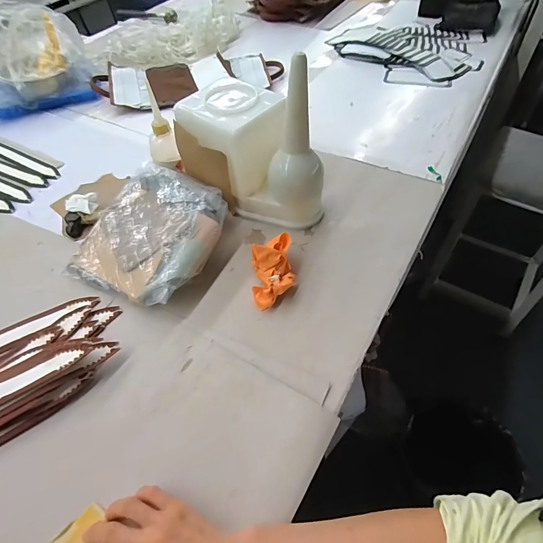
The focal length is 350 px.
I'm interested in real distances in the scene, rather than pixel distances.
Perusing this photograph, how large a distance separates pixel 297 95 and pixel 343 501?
2.205ft

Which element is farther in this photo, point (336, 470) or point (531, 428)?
point (531, 428)

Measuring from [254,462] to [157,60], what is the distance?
1.17 meters

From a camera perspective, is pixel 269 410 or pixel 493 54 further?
pixel 493 54

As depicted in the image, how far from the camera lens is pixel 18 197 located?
699 millimetres

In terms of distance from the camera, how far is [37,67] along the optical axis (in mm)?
887

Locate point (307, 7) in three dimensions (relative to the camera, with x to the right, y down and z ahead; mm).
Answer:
(130, -948, 1272)

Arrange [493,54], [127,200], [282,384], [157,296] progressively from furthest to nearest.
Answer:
[493,54], [127,200], [157,296], [282,384]

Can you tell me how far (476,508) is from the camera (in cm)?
29.0

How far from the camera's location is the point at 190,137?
1.835 ft

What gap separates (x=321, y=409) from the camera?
1.315ft

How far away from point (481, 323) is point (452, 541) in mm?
1098

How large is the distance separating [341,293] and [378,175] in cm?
30.1

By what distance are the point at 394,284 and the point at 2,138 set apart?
96.2 cm

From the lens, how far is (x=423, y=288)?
1.29 metres

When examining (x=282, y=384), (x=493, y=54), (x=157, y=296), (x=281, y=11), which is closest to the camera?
(x=282, y=384)

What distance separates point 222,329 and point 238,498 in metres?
0.20

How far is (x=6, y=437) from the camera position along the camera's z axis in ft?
1.34

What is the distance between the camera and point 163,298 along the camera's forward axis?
0.48m

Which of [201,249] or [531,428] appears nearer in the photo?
[201,249]

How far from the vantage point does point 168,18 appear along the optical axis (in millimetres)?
1354

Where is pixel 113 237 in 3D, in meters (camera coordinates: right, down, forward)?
(-0.248, -0.053, 0.556)

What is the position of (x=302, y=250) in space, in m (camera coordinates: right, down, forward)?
(0.049, -0.033, 0.562)
